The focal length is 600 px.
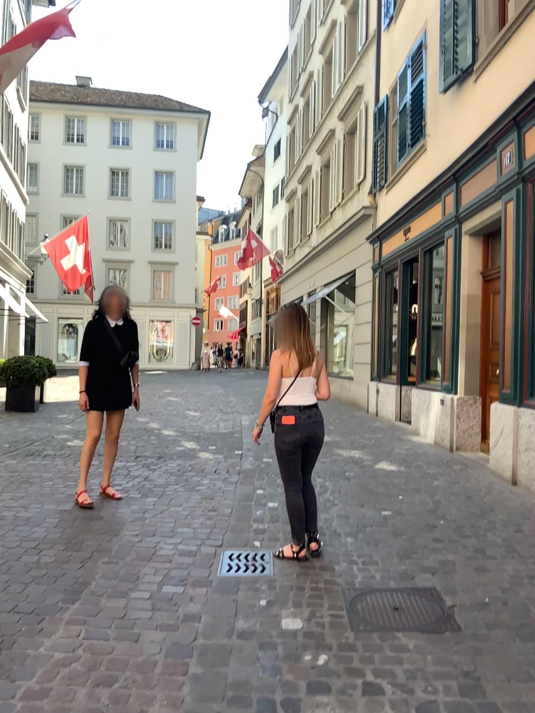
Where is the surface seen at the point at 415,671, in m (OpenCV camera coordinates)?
(0.59, 1.27, 2.39)

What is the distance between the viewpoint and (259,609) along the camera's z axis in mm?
2916

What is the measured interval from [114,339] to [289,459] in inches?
76.0

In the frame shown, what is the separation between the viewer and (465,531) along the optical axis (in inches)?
161

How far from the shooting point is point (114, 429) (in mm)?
4832

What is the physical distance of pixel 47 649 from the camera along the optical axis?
2467 millimetres

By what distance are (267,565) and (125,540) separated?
967mm

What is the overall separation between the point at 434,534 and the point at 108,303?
3.03 metres

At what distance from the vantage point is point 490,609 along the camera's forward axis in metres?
2.95

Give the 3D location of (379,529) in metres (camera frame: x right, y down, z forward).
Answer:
(0.77, 1.22, 4.15)

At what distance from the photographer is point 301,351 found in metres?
3.60

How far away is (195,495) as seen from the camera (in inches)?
193

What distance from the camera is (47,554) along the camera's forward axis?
3520mm

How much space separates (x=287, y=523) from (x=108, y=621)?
163 cm

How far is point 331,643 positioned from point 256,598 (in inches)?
22.0

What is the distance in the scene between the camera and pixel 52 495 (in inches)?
185

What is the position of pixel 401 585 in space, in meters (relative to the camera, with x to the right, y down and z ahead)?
(0.72, 1.26, 3.25)
